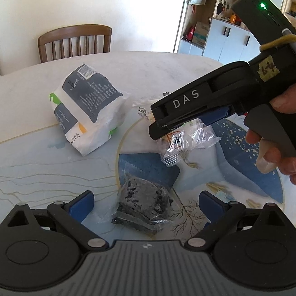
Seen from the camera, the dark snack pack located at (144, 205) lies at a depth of 12.8 centimetres.
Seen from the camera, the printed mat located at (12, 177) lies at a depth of 14.8 centimetres.
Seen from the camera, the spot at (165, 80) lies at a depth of 35.4 centimetres.
